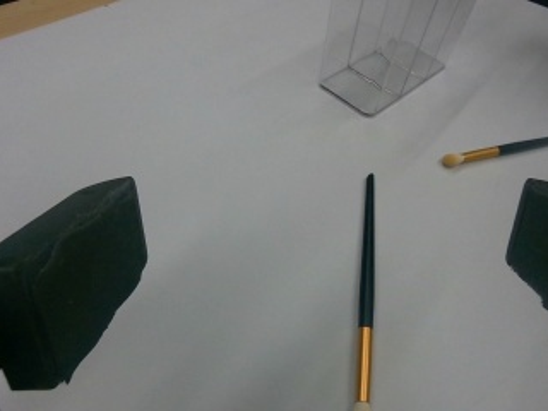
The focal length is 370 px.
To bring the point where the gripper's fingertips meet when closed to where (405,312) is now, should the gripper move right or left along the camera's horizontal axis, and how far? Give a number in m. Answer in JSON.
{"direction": "right", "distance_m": 0.059}

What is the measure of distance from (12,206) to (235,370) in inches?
6.53

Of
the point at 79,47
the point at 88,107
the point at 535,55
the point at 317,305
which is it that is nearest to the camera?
the point at 317,305

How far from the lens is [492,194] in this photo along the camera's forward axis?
25.3 cm

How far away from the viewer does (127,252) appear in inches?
3.13

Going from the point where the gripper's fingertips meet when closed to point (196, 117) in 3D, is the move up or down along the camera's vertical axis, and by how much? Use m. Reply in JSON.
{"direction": "up", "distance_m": 0.062}

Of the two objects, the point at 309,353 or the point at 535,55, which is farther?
the point at 535,55

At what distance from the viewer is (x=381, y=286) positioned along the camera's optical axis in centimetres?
20.8

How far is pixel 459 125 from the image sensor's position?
296 mm

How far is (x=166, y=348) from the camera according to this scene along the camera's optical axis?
0.607 feet

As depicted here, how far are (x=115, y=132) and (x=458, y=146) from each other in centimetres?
25.7

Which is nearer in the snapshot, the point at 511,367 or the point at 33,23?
the point at 511,367

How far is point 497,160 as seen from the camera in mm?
275

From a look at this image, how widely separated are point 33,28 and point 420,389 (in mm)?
448

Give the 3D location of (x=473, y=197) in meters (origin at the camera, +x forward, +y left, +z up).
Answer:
(0.251, -0.140, 0.005)

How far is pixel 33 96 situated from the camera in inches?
11.50

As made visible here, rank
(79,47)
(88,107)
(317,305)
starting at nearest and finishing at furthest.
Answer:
(317,305) → (88,107) → (79,47)

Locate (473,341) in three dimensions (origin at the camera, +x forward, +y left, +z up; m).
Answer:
(0.191, -0.107, -0.073)

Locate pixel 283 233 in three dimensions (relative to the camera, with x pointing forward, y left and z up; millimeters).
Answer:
(227, -6, -17)

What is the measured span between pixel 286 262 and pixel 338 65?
17.7cm

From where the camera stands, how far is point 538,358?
0.19 metres

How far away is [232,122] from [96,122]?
0.10 meters

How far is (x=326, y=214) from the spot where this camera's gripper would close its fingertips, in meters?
0.13

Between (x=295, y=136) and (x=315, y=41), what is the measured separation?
0.450ft

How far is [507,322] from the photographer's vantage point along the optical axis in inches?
7.76

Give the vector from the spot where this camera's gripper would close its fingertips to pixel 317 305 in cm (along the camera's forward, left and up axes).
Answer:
(9.4, -1.1, -5.9)
